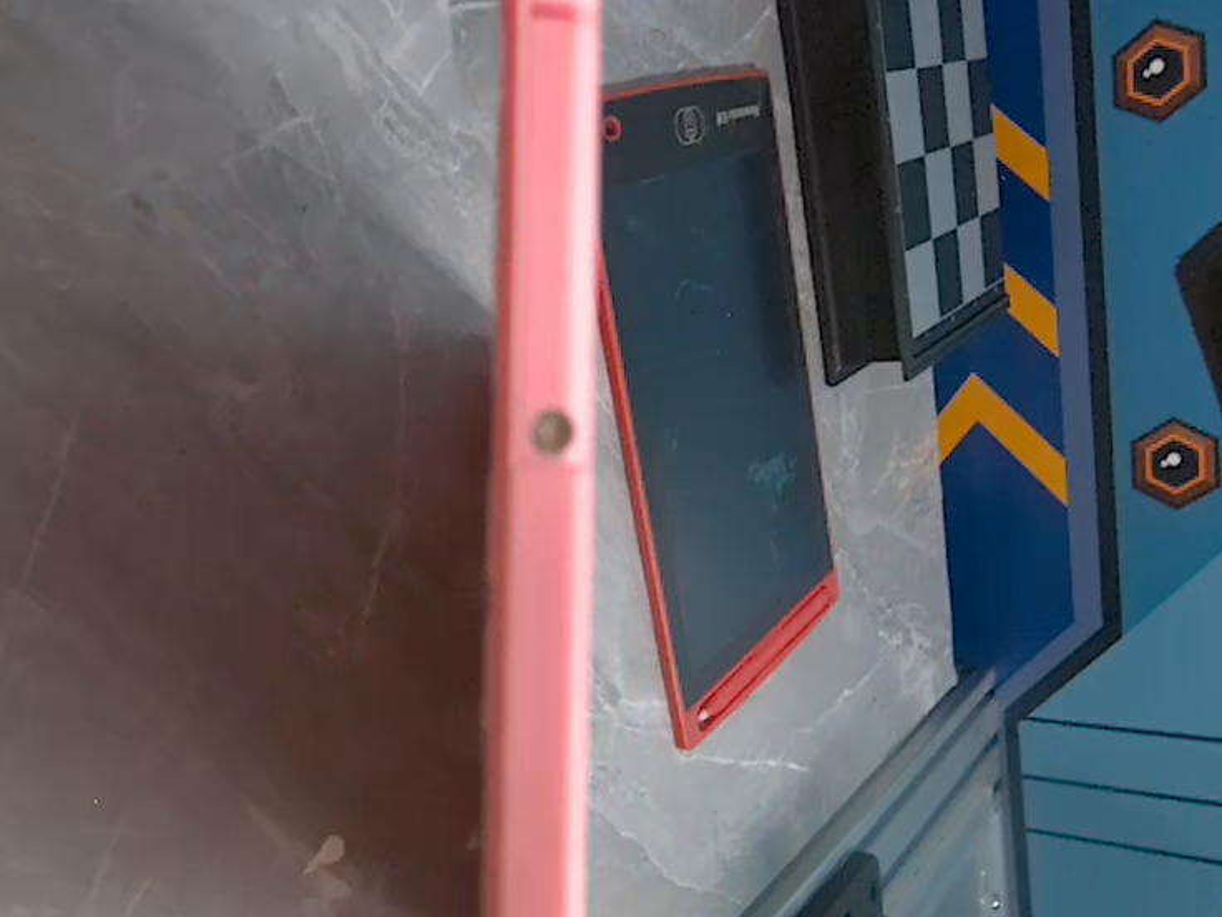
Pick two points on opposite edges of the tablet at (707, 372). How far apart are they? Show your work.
True size ~ 22.6 cm
Edges: (668, 81), (751, 693)
Size in pixels = sqrt((751 - 668)**2 + (693 - 81)**2) = 618 px
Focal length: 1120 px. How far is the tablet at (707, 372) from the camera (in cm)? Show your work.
Distance = focal length * true size / size in pixels = 1120 * 22.6 / 618 = 41.0 cm
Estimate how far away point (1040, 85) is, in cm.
61.9
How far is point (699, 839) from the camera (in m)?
0.438
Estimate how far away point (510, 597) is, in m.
0.061
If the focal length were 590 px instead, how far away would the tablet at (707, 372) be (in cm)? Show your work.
Distance = focal length * true size / size in pixels = 590 * 22.6 / 618 = 21.6 cm
